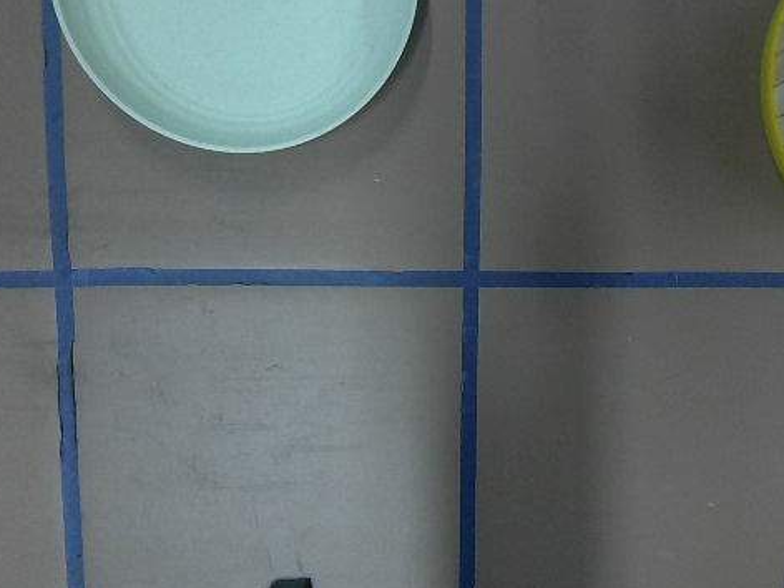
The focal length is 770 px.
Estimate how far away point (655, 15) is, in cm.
46.6
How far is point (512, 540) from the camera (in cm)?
49.4
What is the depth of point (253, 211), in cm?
45.8
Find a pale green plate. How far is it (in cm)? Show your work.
Pixel: (241, 34)
Edges: (65, 34), (407, 34)
Size in the image = 407 − 65 = 342 px
Physical size ≈ 18.5 cm
Distance from the camera = focal length × physical size / size in the image = 770 × 18.5 / 342 = 41.7 cm
